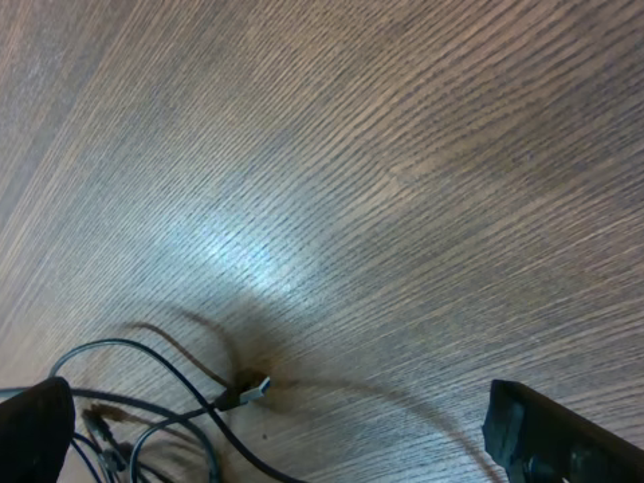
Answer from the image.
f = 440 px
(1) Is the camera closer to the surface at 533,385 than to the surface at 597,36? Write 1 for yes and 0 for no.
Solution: 0
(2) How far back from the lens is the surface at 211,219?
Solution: Close to 0.208 m.
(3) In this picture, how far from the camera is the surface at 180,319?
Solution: That's 0.233 m.
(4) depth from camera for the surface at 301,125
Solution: Roughly 0.178 m.
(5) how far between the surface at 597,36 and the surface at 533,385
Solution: roughly 0.117 m
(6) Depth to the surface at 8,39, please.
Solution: The depth is 0.241 m.
